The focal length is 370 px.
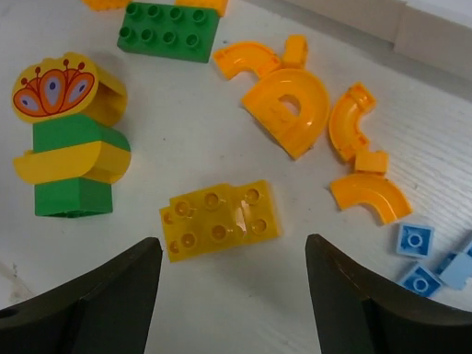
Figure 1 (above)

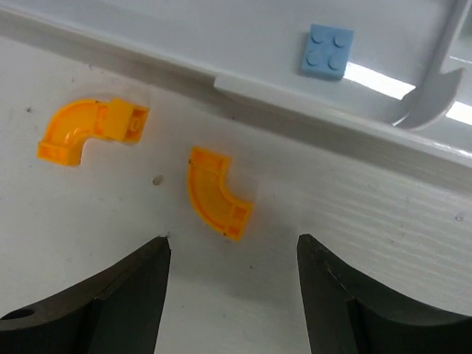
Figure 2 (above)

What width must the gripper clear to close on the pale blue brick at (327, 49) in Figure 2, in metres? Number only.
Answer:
0.016
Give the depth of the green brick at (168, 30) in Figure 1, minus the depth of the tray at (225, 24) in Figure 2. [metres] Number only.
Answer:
0.078
